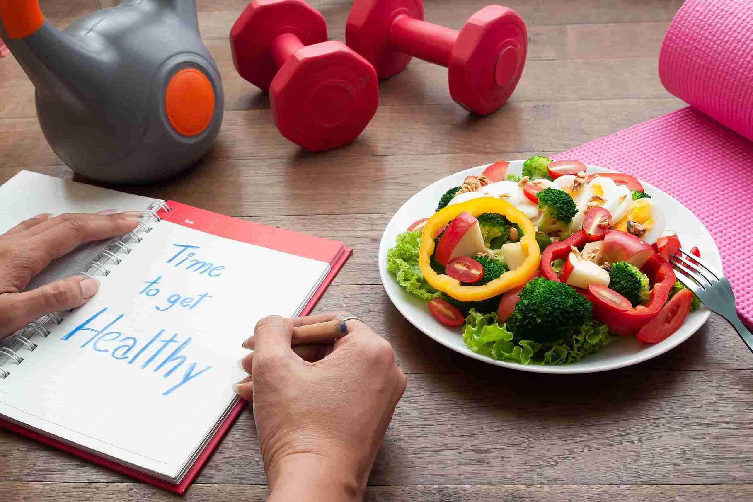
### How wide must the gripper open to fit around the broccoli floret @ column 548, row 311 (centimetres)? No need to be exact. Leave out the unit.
6

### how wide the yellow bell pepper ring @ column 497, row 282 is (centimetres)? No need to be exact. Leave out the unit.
9

